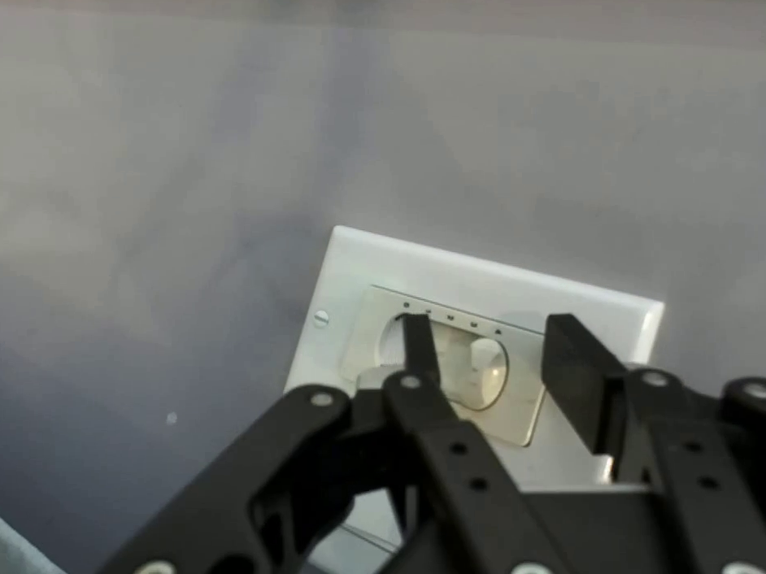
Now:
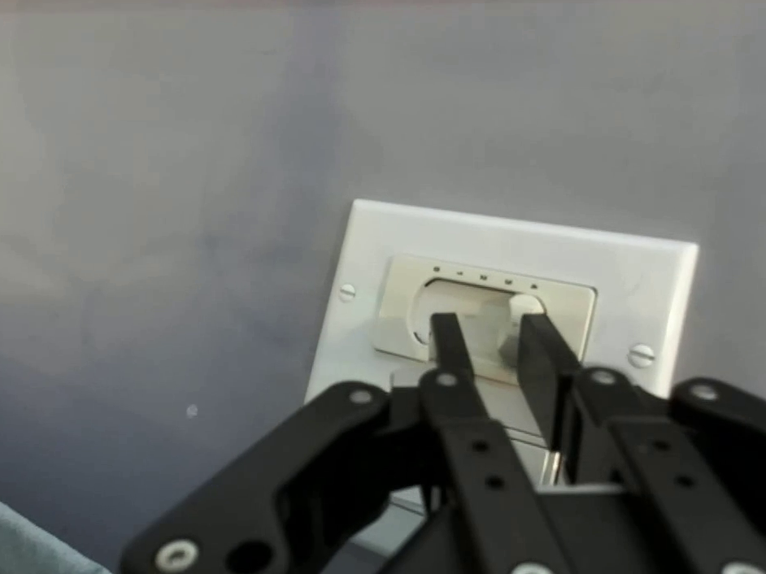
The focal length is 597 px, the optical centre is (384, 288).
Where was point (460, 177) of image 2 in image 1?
[438, 212]
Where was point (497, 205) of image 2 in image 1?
[471, 243]
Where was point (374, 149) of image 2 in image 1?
[357, 176]
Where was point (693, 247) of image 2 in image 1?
[659, 306]
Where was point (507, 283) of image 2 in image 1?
[473, 325]
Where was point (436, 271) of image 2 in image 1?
[405, 307]
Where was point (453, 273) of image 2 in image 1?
[421, 310]
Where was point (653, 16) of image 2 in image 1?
[638, 63]
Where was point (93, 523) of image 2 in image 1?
[75, 518]
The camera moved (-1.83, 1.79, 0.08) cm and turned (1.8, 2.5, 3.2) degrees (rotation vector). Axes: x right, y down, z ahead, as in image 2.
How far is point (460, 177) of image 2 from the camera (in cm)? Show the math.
In image 1: (438, 212)
Lens distortion: small
Without the rotation = (438, 212) rotated by (-1.8, -2.5, -3.2) degrees = (408, 229)
Disparity in x = 408 − 460 = -52 px
Pixels from centre = 408 − 384 = 24 px
Depth = (focal length × move right − pixels from centre × move ahead) / disparity = (597 × (-1.83) − 24 × 0.08) / (-52) = (-1092.51 − 1.92) / (-52) = -1094.43 / (-52) = 21.0 cm
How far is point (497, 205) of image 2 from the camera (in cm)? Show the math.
In image 1: (471, 243)
Lens distortion: small
Without the rotation = (471, 243) rotated by (-1.8, -2.5, -3.2) degrees = (442, 258)
Disparity in x = 442 − 497 = -55 px
Pixels from centre = 442 − 384 = 58 px
Depth = (focal length × move right − pixels from centre × move ahead) / disparity = (597 × (-1.83) − 58 × 0.08) / (-55) = (-1092.51 − 4.64) / (-55) = -1097.15 / (-55) = 19.9 cm
